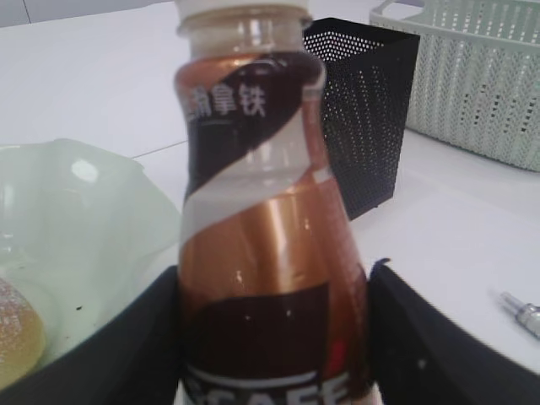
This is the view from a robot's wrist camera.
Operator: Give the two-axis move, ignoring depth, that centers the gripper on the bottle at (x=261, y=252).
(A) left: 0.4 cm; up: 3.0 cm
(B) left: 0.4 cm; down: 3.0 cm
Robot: A
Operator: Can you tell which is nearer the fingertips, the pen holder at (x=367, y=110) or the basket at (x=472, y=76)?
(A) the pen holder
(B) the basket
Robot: A
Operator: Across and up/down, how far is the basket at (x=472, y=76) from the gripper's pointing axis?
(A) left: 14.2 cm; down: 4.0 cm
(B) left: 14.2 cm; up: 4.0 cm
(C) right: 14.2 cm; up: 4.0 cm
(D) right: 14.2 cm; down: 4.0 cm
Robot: C
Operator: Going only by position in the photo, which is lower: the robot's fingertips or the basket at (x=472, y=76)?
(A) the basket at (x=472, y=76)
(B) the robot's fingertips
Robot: B
